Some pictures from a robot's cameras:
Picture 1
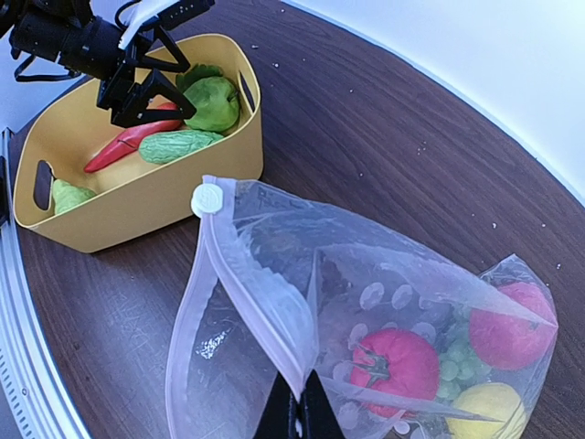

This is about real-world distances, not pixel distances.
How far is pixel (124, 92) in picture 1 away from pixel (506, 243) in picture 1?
44.9 cm

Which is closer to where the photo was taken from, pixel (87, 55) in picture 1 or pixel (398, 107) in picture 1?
Pixel (87, 55) in picture 1

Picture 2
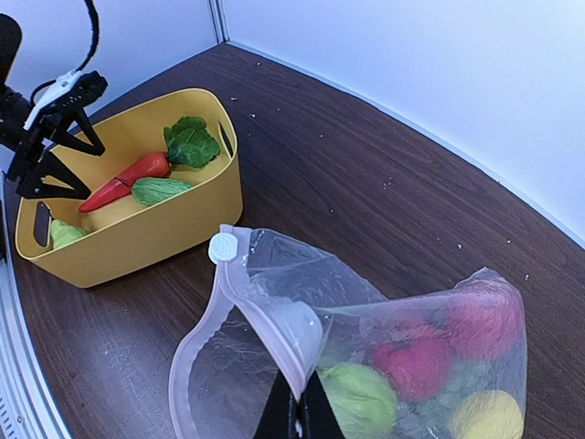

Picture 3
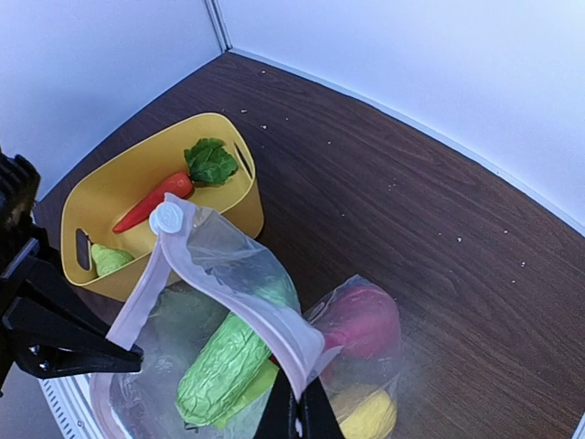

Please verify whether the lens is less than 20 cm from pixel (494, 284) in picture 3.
No

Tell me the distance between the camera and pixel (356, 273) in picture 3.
41.5 cm

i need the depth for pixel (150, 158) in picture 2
43.9 cm

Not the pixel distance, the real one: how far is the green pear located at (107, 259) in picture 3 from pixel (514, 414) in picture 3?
60.6 cm

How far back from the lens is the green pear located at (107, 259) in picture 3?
39.8 cm

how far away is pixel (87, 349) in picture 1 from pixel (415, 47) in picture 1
66.6 cm

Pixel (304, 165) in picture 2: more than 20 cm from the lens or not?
Yes

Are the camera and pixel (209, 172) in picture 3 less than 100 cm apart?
Yes

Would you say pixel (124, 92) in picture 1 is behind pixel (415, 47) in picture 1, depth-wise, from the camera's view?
No

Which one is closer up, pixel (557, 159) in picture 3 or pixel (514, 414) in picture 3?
Pixel (514, 414) in picture 3

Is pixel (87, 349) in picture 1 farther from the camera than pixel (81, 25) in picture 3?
No

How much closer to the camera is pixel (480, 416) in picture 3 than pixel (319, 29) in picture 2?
26.3 cm

